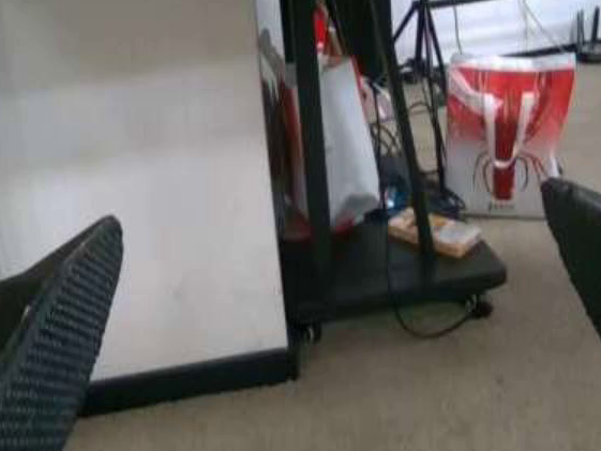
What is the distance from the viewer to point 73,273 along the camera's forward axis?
0.09m

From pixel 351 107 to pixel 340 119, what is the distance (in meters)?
0.03

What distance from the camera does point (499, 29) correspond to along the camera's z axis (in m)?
2.93

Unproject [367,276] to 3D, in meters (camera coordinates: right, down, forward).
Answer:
(0.134, 0.074, 1.036)

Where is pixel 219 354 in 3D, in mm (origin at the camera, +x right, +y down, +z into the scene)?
(-140, 167, 926)

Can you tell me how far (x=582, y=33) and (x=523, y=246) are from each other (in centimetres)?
220.2

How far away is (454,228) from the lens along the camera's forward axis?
110.4 cm

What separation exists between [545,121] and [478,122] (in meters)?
0.15

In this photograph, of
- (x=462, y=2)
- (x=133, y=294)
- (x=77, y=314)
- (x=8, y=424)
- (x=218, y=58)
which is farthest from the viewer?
(x=462, y=2)

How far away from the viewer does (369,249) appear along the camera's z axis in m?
1.12

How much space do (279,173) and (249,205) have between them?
29.8 centimetres

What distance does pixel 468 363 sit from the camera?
0.92m

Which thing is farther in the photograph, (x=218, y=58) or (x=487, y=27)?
(x=487, y=27)

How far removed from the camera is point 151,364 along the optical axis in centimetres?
91.9

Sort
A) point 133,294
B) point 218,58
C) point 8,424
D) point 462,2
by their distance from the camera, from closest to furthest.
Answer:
point 8,424
point 218,58
point 133,294
point 462,2

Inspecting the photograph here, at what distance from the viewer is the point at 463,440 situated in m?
0.79

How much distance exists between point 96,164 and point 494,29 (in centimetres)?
265.3

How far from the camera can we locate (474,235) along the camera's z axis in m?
1.08

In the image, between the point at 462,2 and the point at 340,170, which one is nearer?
the point at 340,170

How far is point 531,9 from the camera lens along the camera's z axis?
290.6 centimetres

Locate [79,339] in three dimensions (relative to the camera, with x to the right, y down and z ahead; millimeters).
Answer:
(-41, 16, 97)

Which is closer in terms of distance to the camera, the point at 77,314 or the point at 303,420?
the point at 77,314

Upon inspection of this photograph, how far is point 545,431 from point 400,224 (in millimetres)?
467
